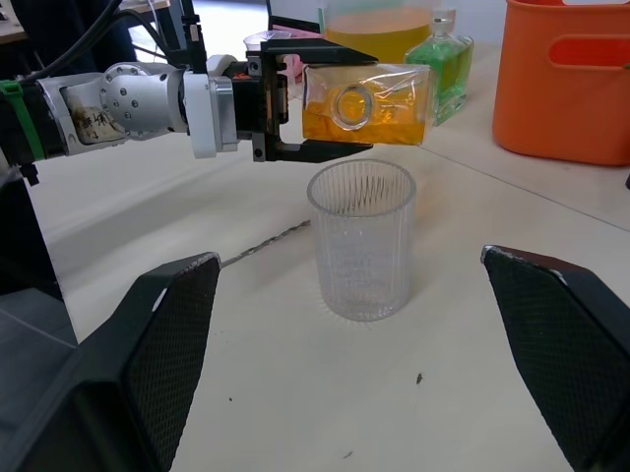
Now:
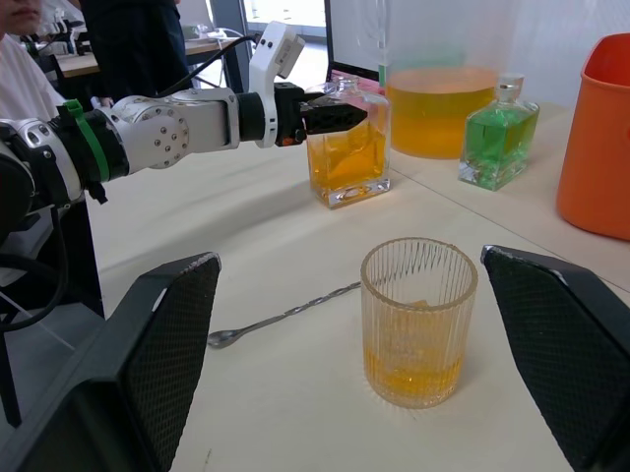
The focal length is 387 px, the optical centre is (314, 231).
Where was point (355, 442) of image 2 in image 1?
[318, 356]
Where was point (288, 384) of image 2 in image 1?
[250, 316]
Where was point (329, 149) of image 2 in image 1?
hidden
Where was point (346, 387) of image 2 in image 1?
[305, 312]
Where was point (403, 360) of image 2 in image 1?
[354, 273]
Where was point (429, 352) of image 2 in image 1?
[377, 262]
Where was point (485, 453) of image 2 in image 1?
[436, 349]
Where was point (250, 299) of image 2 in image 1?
[206, 246]
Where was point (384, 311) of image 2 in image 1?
[331, 226]
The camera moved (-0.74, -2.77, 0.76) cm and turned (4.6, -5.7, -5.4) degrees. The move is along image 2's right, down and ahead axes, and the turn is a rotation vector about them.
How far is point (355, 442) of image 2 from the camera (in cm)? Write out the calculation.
Match in image 1: (318, 356)
Lens distortion: small
Corrected for the turn = (318, 356) rotated by (-4.6, 5.7, 5.4) degrees = (344, 394)
Parallax in y = 394 − 442 = -48 px
Pixels from centre = 394 − 231 = 163 px
Depth = (focal length × move down − pixels from centre × move ahead) / parallax = (387 × (-2.77) − 163 × 0.76) / (-48) = (-1071.99 − 123.88) / (-48) = -1195.87 / (-48) = 24.9 cm
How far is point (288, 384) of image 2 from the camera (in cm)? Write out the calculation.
Match in image 1: (250, 316)
Lens distortion: small
Corrected for the turn = (250, 316) rotated by (-4.6, 5.7, 5.4) degrees = (279, 343)
Parallax in y = 343 − 384 = -41 px
Pixels from centre = 343 − 231 = 112 px
Depth = (focal length × move down − pixels from centre × move ahead) / parallax = (387 × (-2.77) − 112 × 0.76) / (-41) = (-1071.99 − 85.12) / (-41) = -1157.11 / (-41) = 28.2 cm
